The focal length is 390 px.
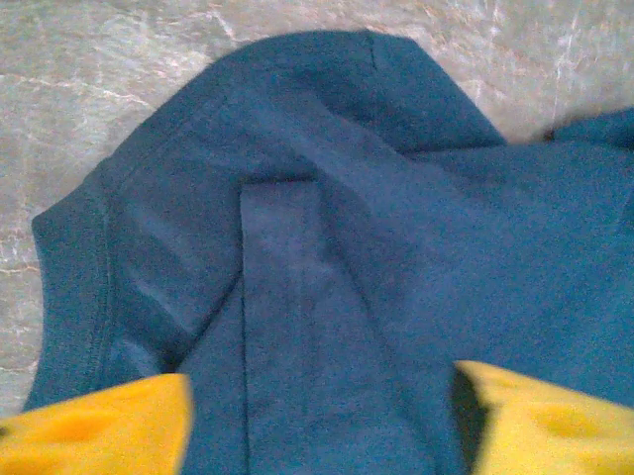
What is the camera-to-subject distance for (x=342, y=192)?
162 mm

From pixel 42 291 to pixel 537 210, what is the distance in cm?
21.0

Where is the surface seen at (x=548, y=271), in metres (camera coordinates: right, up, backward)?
(0.116, -0.016, -0.189)

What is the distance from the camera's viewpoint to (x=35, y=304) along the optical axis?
0.510 feet

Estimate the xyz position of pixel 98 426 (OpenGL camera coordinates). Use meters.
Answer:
(-0.036, -0.032, -0.066)

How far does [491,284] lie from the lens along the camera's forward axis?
0.616 ft

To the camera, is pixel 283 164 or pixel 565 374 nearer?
pixel 283 164

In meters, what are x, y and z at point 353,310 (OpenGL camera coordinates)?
(0.018, -0.032, -0.175)

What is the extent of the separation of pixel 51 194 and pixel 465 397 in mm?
156

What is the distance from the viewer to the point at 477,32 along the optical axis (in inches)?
6.56

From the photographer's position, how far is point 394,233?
0.557ft

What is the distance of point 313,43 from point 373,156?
0.05 m

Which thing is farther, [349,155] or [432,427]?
[432,427]

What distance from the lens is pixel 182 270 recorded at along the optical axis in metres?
0.16

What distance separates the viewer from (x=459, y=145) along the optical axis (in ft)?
0.57

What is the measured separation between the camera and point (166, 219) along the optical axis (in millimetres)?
158

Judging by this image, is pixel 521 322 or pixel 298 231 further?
pixel 521 322

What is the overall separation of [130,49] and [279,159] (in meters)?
0.07

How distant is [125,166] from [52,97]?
3.4cm

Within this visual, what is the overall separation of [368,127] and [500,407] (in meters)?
0.12

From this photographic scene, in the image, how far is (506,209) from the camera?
0.17m
